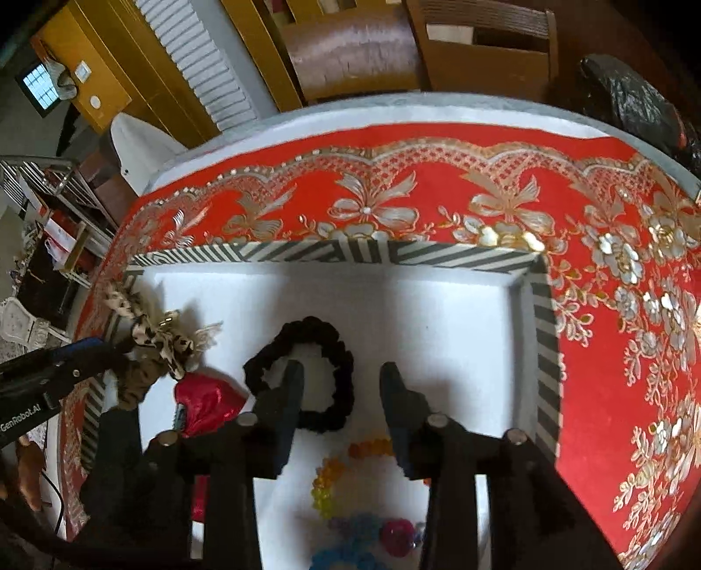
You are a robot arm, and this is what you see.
Input: Length of the straight line joining the surface at x=517, y=230 and the surface at x=340, y=154? (in centimetres) Leave out the unit.
Output: 18
Input: How far away from the viewer does the surface at x=211, y=404 sit? (in centimetres) Leave out the unit.
Output: 14
Input: Say the depth of the surface at x=225, y=172. (in centimetres) Leave out the unit.
Output: 29
Input: How much more distant from the viewpoint is the surface at x=308, y=374 than the surface at x=505, y=254? (in centimetres) Leave out the unit.
Output: 4
Input: Could you figure out which of the surface at x=517, y=230 and the surface at x=340, y=154 is farther away?
Output: surface at x=340, y=154
Input: Estimate the true distance between the surface at x=505, y=254 and the surface at x=211, y=404. (in centimetres) Leave out the unit.
Output: 18
Input: distance from the surface at x=225, y=172 to the surface at x=416, y=306? (in centimetres) Leave out the unit.
Output: 29
Input: Are the camera and the surface at x=416, y=306 separated by more than 40 centimetres? (yes/no)
Output: no
